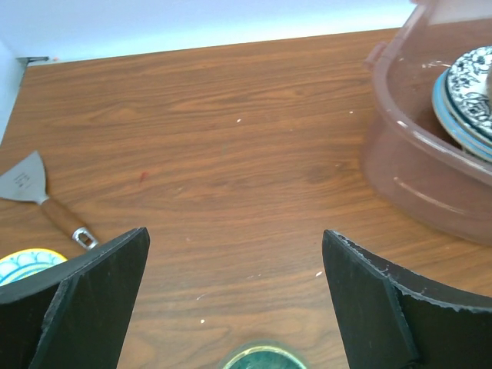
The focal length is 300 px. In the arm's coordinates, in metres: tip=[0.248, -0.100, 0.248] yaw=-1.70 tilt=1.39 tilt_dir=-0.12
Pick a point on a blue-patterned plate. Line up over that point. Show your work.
Blue-patterned plate: at (21, 264)
Spot straight below the gripper: (248, 312)
Gap right in the image ~ -0.260 m
Gap up in the image ~ 0.044 m
Image right, in the arm's axes = (cos(yaw), sin(yaw)) = (cos(-1.70), sin(-1.70)) = (-0.129, -0.992)
Image up, in the arm's axes = (-sin(yaw), cos(yaw)) = (0.992, -0.129)
Move = gap right * image right + gap up * image up = -0.260 * (-0.129, -0.992) + 0.044 * (0.992, -0.129) = (0.077, 0.252) m
New position = tip + move = (0.248, -0.100) + (0.077, 0.252) = (0.325, 0.152) m
Length of the move = sqrt(0.077**2 + 0.252**2) = 0.264 m
Lined up already (within 0.02 m)? 0.264 >= 0.02, so no
